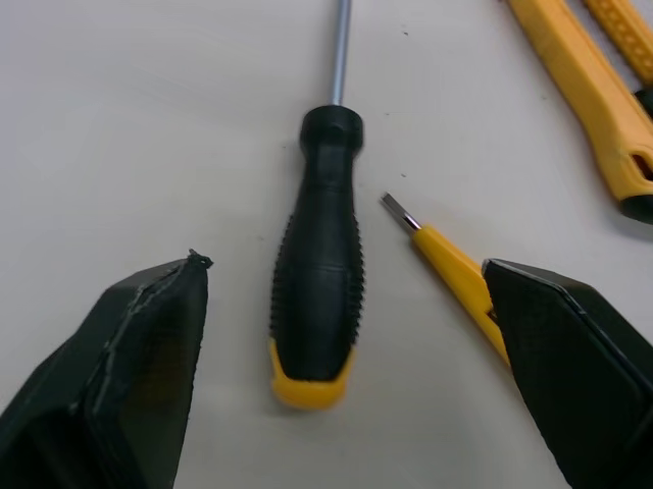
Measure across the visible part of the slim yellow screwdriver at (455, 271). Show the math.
Actual size ≈ 1.0 cm
Opposite edges: (445, 280), (471, 260)
Size in the image = √((471 − 445)² + (280 − 260)²) = 33 px
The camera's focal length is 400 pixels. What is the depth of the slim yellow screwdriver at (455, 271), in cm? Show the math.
Depth = focal length × actual size / size in the image = 400 × 1.0 / 33 = 12.1 cm
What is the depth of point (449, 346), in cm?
11.8
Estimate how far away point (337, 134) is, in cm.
12.6
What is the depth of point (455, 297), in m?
0.123
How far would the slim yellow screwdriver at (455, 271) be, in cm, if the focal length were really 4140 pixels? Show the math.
Depth = focal length × actual size / size in the image = 4140 × 1.0 / 33 = 125.5 cm
